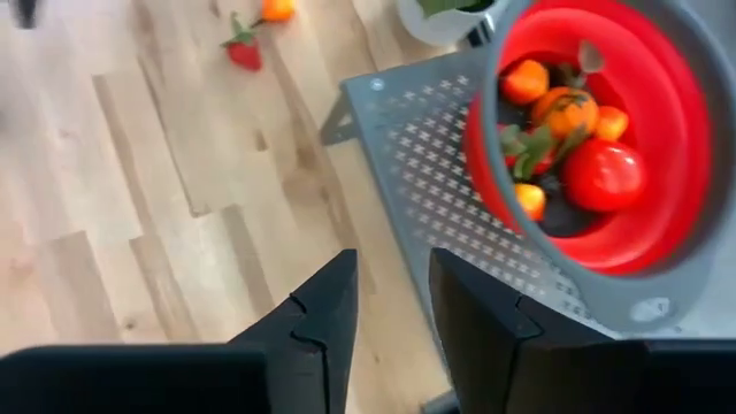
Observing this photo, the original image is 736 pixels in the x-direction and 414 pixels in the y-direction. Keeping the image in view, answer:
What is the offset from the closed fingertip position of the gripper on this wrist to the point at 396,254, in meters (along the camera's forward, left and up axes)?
(0.292, -0.022, -0.034)

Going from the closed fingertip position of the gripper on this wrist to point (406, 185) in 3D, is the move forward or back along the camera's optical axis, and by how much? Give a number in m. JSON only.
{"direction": "forward", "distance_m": 0.158}

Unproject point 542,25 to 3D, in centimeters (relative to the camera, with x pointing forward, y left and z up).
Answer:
(25.1, -11.9, 12.1)

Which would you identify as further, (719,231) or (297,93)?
(297,93)

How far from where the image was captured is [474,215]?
27.9cm

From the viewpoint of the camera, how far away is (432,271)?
0.101 metres

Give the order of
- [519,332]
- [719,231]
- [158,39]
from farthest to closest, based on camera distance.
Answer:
[158,39], [719,231], [519,332]

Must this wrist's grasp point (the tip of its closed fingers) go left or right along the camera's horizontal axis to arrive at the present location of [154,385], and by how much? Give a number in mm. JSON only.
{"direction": "left", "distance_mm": 30}

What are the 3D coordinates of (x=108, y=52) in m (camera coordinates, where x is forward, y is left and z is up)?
(0.350, 0.242, 0.144)

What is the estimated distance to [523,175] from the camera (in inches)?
10.32

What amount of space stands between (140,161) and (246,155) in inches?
3.74

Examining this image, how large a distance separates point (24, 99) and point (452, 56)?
37.0 centimetres

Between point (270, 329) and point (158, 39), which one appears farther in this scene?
point (158, 39)

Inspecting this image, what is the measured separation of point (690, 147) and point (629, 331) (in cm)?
15.1

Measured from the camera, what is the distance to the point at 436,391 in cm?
39.5

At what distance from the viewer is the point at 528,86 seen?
0.877 feet

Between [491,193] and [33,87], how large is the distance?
39.8cm

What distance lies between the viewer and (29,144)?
0.325 metres

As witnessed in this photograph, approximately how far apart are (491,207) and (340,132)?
0.634 feet

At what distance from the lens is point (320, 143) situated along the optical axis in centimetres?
39.3

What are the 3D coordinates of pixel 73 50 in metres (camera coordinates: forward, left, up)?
(0.342, 0.270, 0.143)

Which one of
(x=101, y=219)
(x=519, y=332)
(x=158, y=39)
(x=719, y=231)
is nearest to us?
(x=519, y=332)

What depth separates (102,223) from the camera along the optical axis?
0.333 m

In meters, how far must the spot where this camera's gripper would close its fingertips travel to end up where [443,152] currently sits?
0.184

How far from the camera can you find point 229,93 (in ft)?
1.230

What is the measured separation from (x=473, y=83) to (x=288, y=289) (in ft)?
0.822

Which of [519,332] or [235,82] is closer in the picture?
[519,332]
